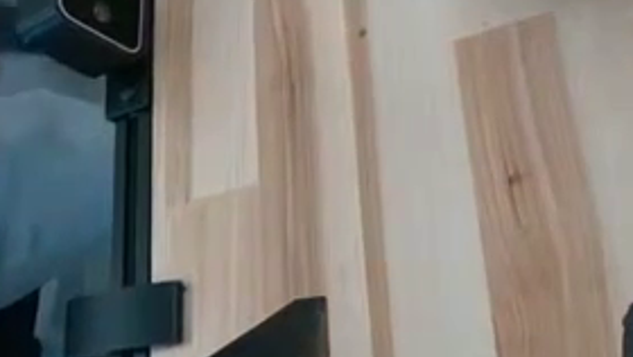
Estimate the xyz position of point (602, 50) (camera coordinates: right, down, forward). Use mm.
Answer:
(98, -44, 242)

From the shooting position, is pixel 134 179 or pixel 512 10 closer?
pixel 512 10

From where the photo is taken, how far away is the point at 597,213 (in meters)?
0.227

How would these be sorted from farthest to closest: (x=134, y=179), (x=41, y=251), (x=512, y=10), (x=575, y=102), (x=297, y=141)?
(x=41, y=251) > (x=134, y=179) > (x=297, y=141) > (x=512, y=10) > (x=575, y=102)

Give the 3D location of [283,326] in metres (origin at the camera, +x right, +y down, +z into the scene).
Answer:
(-0.004, 0.019, 0.094)

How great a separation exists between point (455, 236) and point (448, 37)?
0.253 ft

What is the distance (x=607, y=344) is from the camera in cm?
21.4

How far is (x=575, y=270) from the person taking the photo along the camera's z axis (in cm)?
22.6

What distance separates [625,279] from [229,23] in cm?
20.1

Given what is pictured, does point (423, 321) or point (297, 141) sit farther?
point (297, 141)

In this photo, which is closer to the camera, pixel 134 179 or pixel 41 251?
pixel 134 179

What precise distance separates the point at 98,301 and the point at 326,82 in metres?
0.129

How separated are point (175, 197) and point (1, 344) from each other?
60.4 cm

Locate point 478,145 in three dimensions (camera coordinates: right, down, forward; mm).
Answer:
(58, -12, 255)

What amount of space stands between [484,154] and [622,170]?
0.156 feet

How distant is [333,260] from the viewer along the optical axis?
271 mm

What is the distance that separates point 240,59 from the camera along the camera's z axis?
1.054 ft

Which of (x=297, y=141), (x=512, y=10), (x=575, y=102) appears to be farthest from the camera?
(x=297, y=141)

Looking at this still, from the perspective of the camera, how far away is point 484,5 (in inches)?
10.64

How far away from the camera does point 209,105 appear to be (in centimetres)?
32.3

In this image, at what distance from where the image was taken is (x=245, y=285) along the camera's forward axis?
0.287 m

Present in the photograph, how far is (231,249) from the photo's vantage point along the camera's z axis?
0.295 m

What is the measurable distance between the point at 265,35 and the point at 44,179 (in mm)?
532
